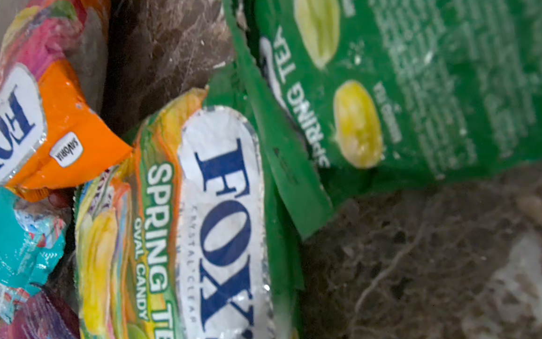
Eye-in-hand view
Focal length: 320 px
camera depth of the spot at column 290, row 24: 3.0 inches
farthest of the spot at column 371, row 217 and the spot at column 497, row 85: the spot at column 371, row 217
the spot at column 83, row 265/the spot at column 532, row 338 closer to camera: the spot at column 532, row 338
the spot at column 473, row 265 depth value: 3.0 inches
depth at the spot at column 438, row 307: 3.2 inches
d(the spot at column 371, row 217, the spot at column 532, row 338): 2.0 inches
